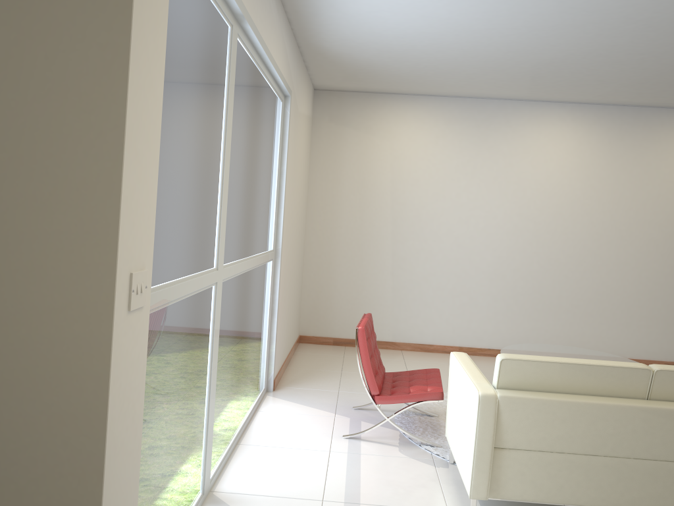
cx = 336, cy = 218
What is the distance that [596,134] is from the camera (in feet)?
23.5

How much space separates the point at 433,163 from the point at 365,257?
1.45 m

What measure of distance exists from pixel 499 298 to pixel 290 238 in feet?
9.65

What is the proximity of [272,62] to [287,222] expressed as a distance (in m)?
1.80

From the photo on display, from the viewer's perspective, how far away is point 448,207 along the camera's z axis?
23.8 feet

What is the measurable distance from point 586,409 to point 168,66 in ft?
8.39

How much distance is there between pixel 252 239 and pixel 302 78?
96.4 inches

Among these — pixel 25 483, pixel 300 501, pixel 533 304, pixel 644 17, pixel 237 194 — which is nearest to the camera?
pixel 25 483

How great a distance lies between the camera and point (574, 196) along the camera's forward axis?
23.5ft

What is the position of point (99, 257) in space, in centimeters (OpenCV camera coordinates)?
(-61, 10, 150)

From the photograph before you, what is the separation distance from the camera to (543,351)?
5.74m

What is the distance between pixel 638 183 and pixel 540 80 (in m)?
2.07

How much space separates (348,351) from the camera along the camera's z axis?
23.0ft

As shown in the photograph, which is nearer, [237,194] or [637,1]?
[237,194]

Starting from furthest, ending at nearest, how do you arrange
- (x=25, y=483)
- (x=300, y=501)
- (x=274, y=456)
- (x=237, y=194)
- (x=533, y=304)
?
(x=533, y=304) > (x=274, y=456) > (x=237, y=194) > (x=300, y=501) > (x=25, y=483)

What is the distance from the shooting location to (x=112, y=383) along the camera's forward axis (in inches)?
59.8

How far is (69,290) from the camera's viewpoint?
1.51 metres

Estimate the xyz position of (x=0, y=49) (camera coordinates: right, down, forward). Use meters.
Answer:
(-0.88, -0.44, 1.52)

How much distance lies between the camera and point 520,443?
3.01 m

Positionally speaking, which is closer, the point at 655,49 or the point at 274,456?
the point at 274,456

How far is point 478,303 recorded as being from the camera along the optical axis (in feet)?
23.7

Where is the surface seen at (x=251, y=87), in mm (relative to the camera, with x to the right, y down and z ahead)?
(-559, -854, 3795)

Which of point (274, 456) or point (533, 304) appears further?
point (533, 304)
